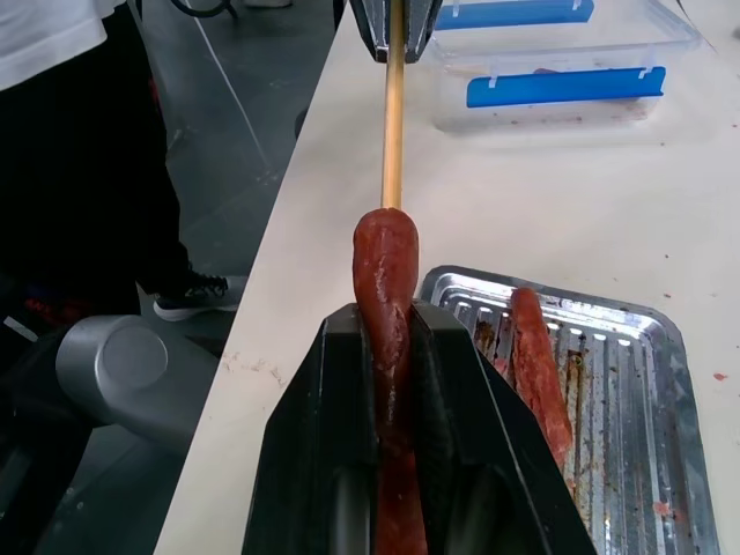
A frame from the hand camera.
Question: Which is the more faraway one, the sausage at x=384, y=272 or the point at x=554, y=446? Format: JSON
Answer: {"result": "point at x=554, y=446"}

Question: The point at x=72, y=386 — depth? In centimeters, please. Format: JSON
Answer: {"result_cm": 35.5}

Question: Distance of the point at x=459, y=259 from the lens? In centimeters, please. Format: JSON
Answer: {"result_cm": 29.8}

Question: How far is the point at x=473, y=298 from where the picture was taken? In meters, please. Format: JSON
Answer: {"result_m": 0.267}

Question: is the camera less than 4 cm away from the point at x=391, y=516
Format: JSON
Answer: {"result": false}

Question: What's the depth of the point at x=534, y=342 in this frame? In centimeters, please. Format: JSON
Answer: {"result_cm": 23.1}

